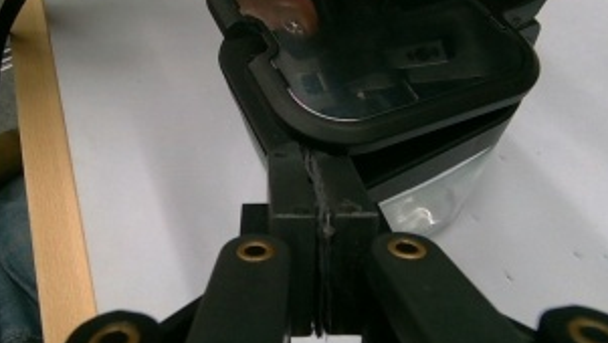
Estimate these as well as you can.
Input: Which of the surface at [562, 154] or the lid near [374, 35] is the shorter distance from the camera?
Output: the lid near [374, 35]
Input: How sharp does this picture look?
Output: Somewhat soft and grainy
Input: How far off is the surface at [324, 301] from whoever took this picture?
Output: 7.9 cm
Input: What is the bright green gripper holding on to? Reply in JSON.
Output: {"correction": "the gripper is black, not bright green", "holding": "the rim of a dark lid with a see-through panel"}
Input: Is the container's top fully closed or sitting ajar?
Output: Sitting ajar, tilted up
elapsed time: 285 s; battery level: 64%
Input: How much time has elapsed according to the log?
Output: The log gives an elapsed time of 285 s.
